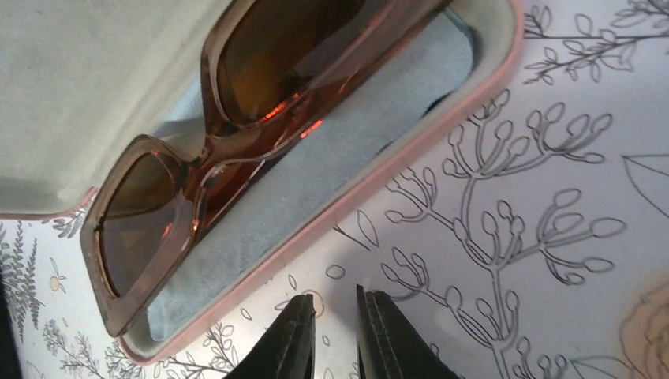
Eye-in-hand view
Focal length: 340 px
Pushed sideways the long way to the frame's border, which border does the lid hit, right or left? Answer in JSON. -> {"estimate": "right"}
If the lid slid straight away from the gripper, which way would it move across this image, right or left? Answer in JSON. -> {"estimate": "left"}
